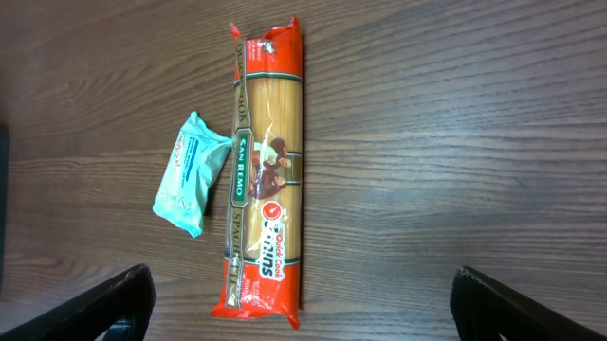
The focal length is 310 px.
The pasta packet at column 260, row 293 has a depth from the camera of 293 mm.
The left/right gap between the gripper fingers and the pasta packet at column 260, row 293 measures 39 mm left.
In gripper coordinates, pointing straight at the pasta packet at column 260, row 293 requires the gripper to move down.
